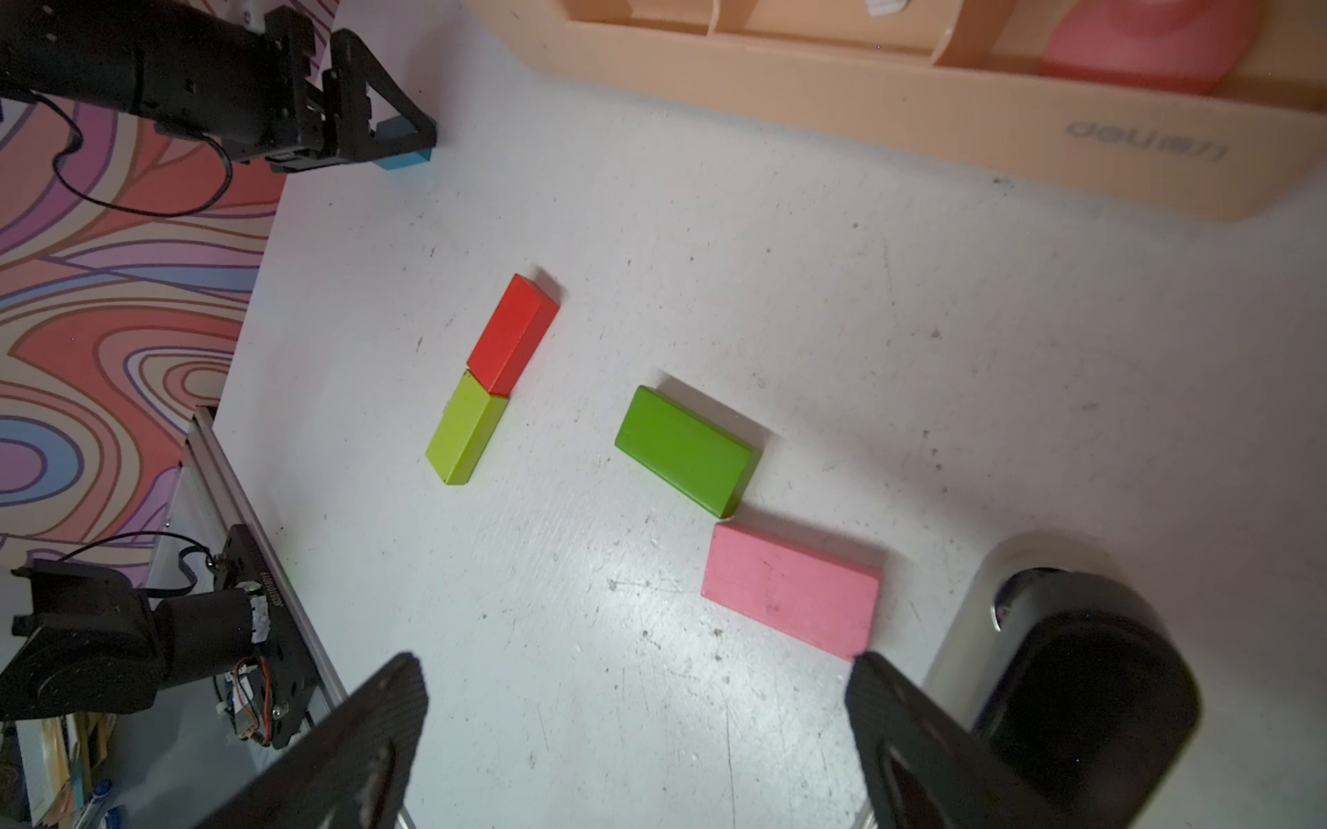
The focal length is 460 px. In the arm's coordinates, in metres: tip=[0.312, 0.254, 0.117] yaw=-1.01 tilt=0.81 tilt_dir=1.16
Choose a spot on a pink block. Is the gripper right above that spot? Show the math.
Pink block: pixel (791, 588)
Going straight down, the gripper lands at: (772, 601)
Gap right in the picture ≈ 0.007 m
Gap up in the picture ≈ 0.005 m
Picture right, in the arm's axes = (cos(yaw), sin(yaw)) = (cos(-1.01), sin(-1.01)) = (0.532, -0.847)
Picture up, in the arm's axes = (-sin(yaw), cos(yaw)) = (0.847, 0.532)
Move = gap right × picture right + gap up × picture up = 0.007 × (0.532, -0.847) + 0.005 × (0.847, 0.532) = (0.008, -0.003) m
Goal = tip + move = (0.312, 0.254) + (0.008, -0.003) = (0.320, 0.251) m
Distance to move = √(0.008² + (-0.003)²) = 0.009 m
Lined up (within 0.02 m)? 0.009 < 0.02, so yes
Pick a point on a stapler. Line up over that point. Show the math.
Stapler: pixel (1063, 646)
Going straight down, the gripper lands at: (772, 601)
Gap right in the picture ≈ 0.075 m
Gap up in the picture ≈ 0.006 m (measured in the arm's xy plane; from this camera angle, the point appears below the landing spot)
Picture right, in the arm's axes = (cos(yaw), sin(yaw)) = (cos(-1.01), sin(-1.01)) = (0.532, -0.847)
Picture up, in the arm's axes = (-sin(yaw), cos(yaw)) = (0.847, 0.532)
Move = gap right × picture right + gap up × picture up = 0.075 × (0.532, -0.847) + 0.006 × (0.847, 0.532) = (0.045, -0.060) m
Goal = tip + move = (0.312, 0.254) + (0.045, -0.060) = (0.357, 0.194) m
Distance to move = √(0.045² + (-0.060)²) = 0.075 m
Lined up to begin with (within 0.02 m)? 0.075 ≥ 0.02, so no
